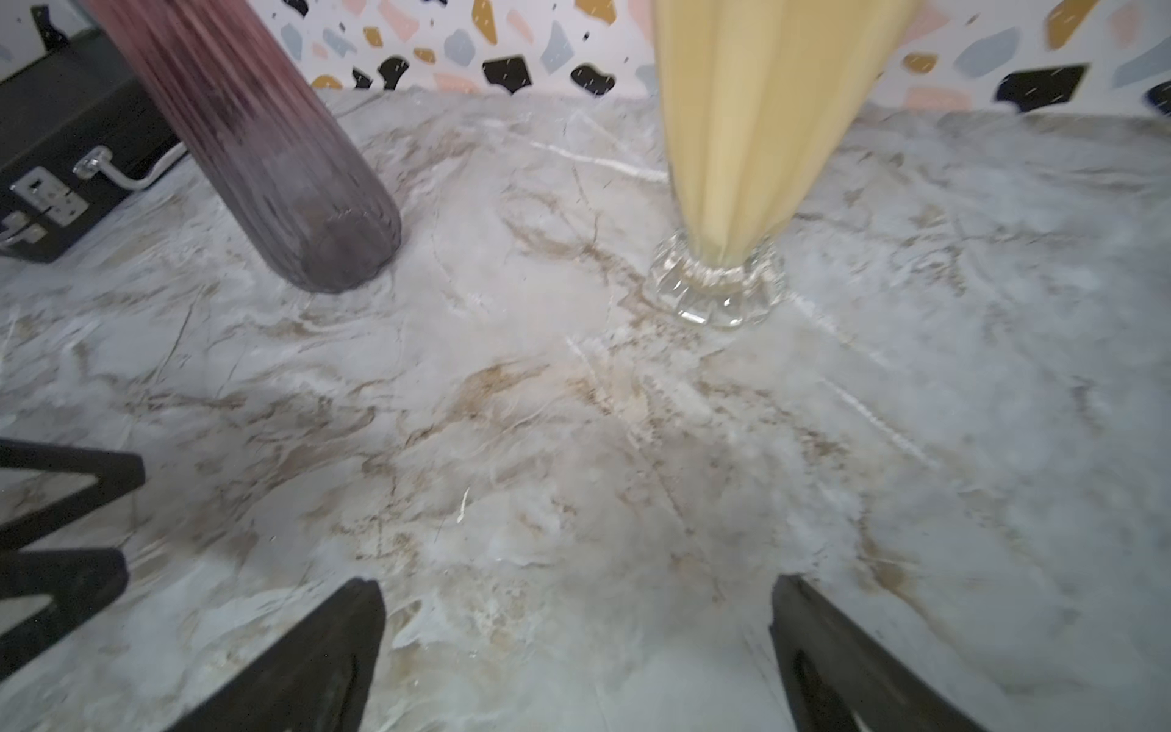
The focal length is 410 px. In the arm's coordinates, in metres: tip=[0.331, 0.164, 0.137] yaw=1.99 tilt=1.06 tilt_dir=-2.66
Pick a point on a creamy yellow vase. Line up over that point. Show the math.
Creamy yellow vase: at (770, 69)
Where the gripper would land: (609, 631)
Gap right in the picture ≈ 0.072 m
Gap up in the picture ≈ 0.153 m
Picture right, in the arm's axes = (cos(yaw), sin(yaw)) = (cos(1.99), sin(1.99)) = (-0.407, 0.913)
Picture up, in the arm's axes = (-sin(yaw), cos(yaw)) = (-0.913, -0.407)
Move = gap right · picture right + gap up · picture up = 0.072 · (-0.407, 0.913) + 0.153 · (-0.913, -0.407) = (-0.169, 0.003) m
Goal = tip + move = (0.331, 0.164) + (-0.169, 0.003) = (0.162, 0.167) m
Distance to move = √((-0.169)² + 0.003²) = 0.169 m
Lined up before the move (within 0.02 m)? 0.169 ≥ 0.02, so no
